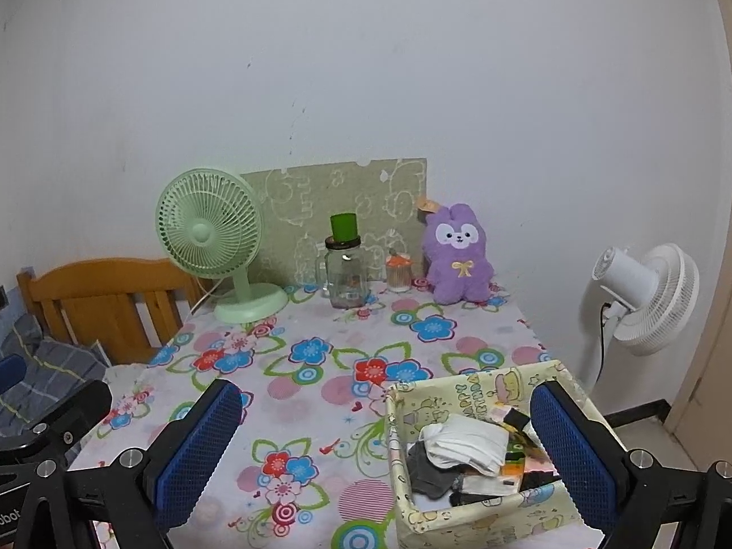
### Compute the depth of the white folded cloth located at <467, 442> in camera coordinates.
26.3 centimeters

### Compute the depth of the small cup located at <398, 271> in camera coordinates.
74.2 centimeters

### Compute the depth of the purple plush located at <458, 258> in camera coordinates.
68.8 centimeters

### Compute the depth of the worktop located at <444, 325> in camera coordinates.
62.2 centimeters

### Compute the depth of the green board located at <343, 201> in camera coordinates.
76.9 centimeters

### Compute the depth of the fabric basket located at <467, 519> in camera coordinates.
19.7 centimeters

